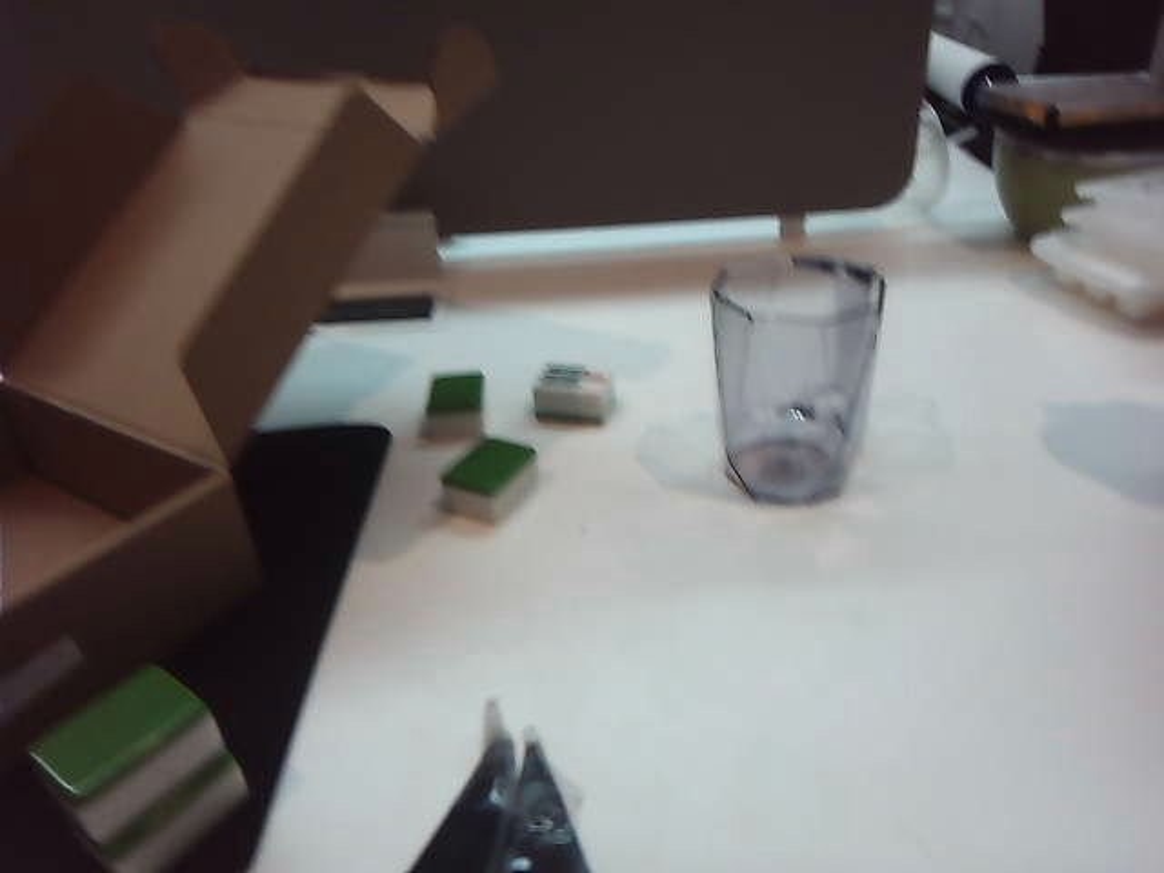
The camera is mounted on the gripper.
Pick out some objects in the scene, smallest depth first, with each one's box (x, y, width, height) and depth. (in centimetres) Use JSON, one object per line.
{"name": "clear plastic cup", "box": [711, 255, 173, 249], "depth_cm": 36.4}
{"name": "cardboard box", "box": [0, 25, 493, 741], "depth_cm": 43.6}
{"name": "black mat", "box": [0, 426, 391, 447], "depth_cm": 44.4}
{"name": "white egg carton", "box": [1031, 169, 133, 151], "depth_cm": 56.9}
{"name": "green bowl", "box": [993, 129, 171, 109], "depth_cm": 66.4}
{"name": "dark gray panel", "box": [0, 0, 931, 233], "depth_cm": 69.1}
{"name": "white paper roll", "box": [926, 33, 89, 82], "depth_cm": 109.3}

